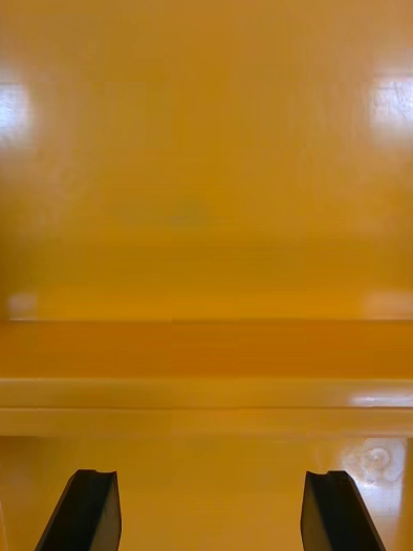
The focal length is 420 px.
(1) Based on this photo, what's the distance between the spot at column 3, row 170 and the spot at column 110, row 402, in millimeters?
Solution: 144 millimeters
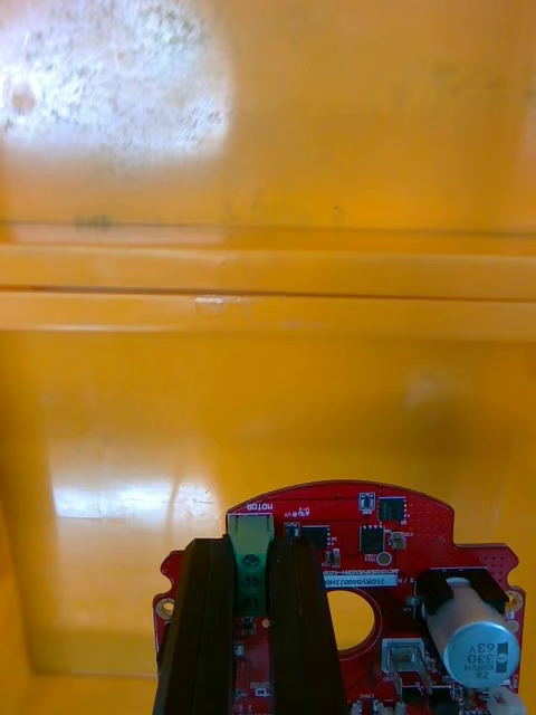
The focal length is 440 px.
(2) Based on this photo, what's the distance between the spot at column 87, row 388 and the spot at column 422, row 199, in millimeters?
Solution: 199 millimeters
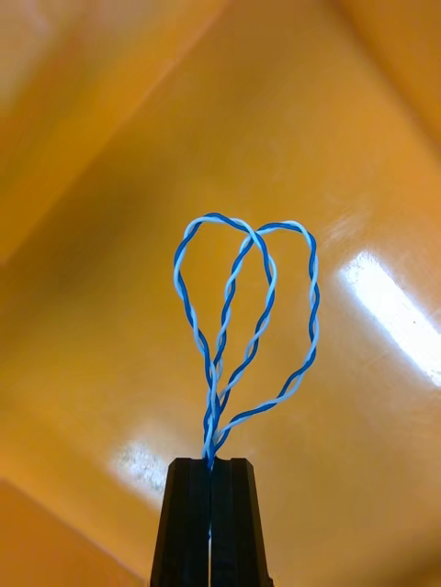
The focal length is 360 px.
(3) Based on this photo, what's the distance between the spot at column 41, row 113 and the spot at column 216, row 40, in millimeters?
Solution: 73 millimeters
